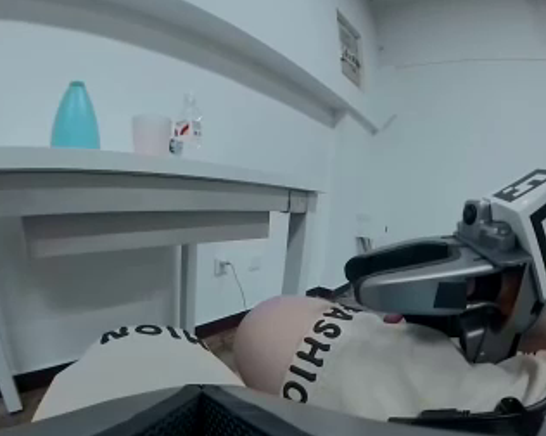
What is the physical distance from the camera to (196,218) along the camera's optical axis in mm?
456

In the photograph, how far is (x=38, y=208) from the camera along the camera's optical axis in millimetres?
224

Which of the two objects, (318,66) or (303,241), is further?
(318,66)

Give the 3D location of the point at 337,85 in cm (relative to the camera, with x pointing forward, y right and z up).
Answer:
(174.4, 45.5, 87.5)

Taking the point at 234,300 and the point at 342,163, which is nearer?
the point at 234,300

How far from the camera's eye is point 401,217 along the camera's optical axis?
2260mm

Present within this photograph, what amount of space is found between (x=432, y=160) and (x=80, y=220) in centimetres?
251.5

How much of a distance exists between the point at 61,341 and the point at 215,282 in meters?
0.739

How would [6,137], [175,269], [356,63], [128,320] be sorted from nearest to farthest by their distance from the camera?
[6,137] < [128,320] < [175,269] < [356,63]

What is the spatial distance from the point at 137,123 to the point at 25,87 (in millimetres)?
577

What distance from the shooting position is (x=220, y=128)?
1.196m

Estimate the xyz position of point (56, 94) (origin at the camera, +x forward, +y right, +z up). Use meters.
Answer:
(0.638, -0.667, 0.443)

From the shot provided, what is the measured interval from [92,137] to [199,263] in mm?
862

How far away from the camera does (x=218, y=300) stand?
4.109ft

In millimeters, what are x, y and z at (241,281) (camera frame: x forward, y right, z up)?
(1364, -163, -335)

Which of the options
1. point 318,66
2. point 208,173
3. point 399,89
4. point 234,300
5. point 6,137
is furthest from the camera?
point 399,89

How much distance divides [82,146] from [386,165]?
241.9 cm

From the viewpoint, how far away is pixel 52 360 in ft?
2.046

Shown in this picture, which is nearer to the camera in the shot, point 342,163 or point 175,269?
point 175,269

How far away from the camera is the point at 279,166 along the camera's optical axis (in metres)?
1.549

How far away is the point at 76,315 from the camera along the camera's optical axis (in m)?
0.705

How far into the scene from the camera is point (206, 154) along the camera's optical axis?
114.0 centimetres

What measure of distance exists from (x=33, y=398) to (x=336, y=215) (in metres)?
2.125
